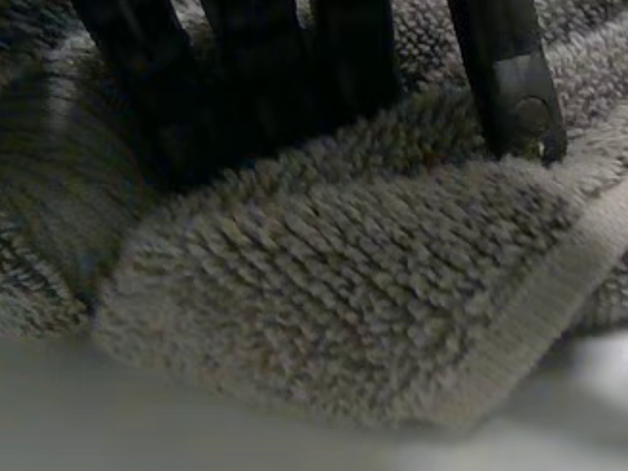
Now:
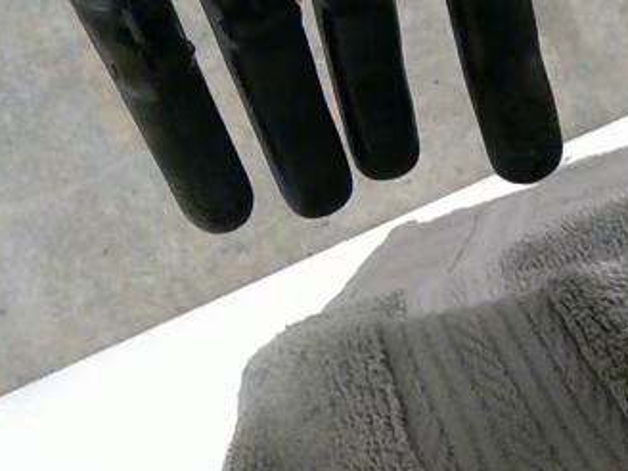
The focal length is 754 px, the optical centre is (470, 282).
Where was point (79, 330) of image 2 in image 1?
out of view
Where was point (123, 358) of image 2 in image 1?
out of view
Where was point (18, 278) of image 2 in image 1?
out of view
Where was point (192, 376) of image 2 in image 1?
out of view
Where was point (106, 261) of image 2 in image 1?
out of view
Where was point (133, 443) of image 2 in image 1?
out of view
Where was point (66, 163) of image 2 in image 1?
out of view
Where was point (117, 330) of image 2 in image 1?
out of view
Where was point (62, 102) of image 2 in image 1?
out of view
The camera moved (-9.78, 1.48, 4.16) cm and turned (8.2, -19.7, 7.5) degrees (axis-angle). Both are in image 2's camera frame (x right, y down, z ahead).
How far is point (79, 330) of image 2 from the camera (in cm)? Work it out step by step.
Match in image 1: out of view, so can't triangulate
Estimated depth ≈ 56.7 cm
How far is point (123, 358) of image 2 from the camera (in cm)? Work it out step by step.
Match in image 1: out of view, so can't triangulate
Estimated depth ≈ 53.1 cm
